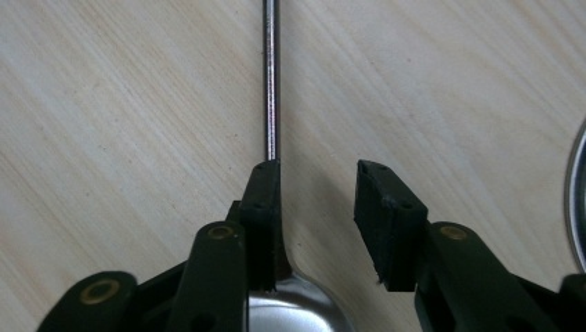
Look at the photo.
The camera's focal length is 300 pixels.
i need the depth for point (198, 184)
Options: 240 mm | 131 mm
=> 131 mm
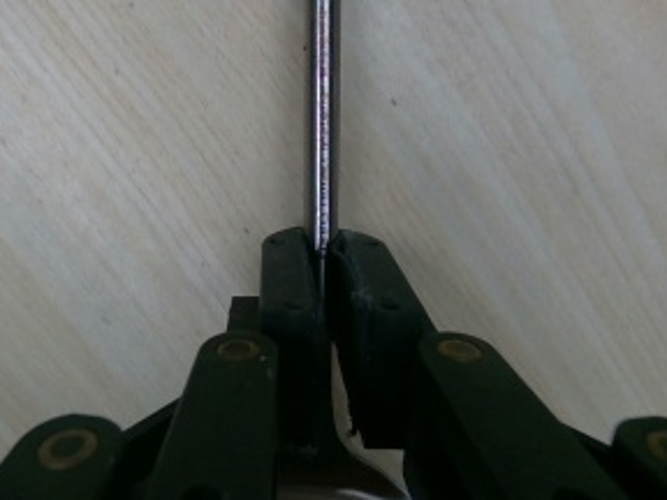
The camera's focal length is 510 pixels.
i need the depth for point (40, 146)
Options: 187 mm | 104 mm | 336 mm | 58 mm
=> 104 mm
